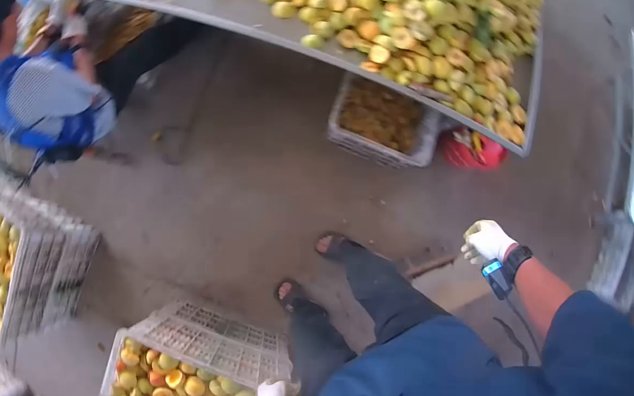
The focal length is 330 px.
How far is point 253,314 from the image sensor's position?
124.4cm

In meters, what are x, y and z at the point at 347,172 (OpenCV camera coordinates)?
(0.115, -0.094, 1.258)

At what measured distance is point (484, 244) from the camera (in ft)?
1.850

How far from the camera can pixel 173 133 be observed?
120.1 centimetres

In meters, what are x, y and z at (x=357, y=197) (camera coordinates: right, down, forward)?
(0.156, -0.002, 1.271)

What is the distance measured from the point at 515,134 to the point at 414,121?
17.25 inches

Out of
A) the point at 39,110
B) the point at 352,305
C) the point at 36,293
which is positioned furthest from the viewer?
the point at 352,305

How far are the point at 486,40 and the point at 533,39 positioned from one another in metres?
0.214

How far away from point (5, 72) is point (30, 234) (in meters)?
0.497

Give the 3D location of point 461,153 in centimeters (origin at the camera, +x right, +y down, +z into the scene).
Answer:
(54.4, -15.1, 115.2)

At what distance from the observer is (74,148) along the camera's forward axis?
90.6 cm

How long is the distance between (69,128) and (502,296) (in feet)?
3.797

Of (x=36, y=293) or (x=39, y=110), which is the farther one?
(x=36, y=293)

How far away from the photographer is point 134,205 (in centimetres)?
114.2

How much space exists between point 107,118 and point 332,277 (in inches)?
39.37

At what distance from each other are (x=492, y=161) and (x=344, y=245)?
614mm

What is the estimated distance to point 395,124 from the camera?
1.192m

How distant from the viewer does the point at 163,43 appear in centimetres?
102.5

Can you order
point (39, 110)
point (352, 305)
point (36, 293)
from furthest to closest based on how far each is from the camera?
point (352, 305) > point (36, 293) > point (39, 110)

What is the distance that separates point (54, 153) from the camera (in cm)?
85.4

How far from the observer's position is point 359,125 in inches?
46.66
